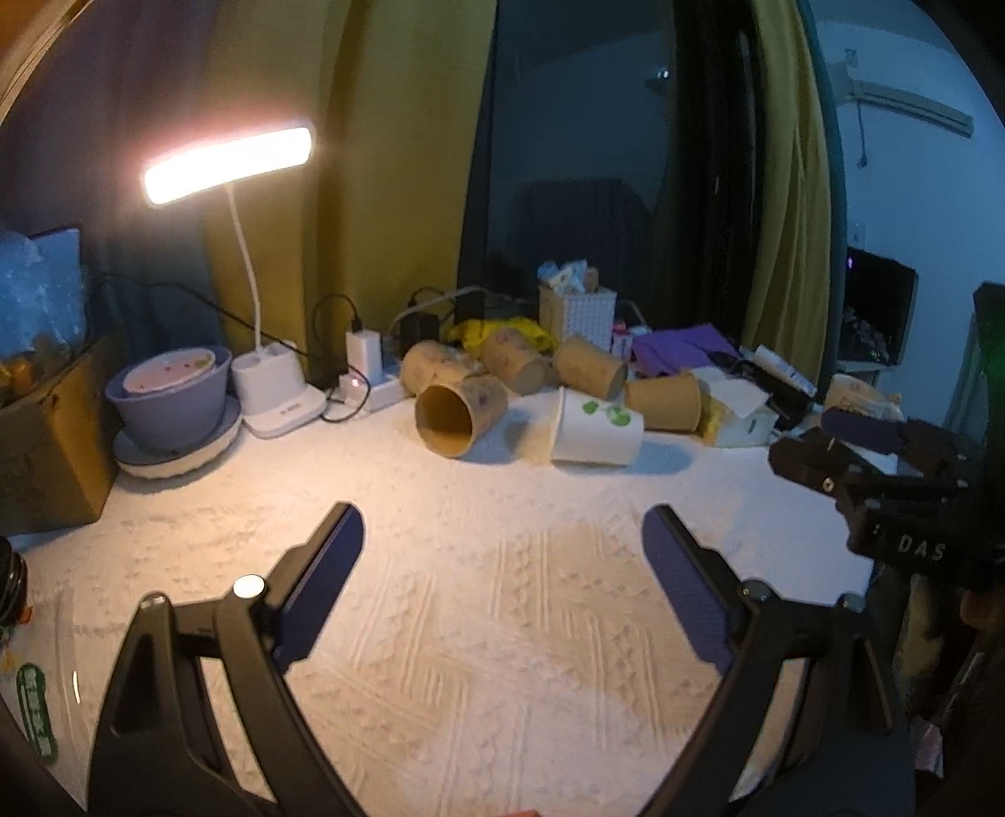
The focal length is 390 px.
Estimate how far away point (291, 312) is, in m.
0.409
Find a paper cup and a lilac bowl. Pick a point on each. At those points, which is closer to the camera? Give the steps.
Paper cup: pixel (591, 429), depth ~ 33.3 cm
Lilac bowl: pixel (176, 418), depth ~ 27.7 cm
Comparison: 27.7 < 33.3
Closer to the camera: lilac bowl
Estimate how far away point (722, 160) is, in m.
0.834
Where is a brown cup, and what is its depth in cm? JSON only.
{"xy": [668, 404], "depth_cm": 39.4}
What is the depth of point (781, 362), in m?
0.481
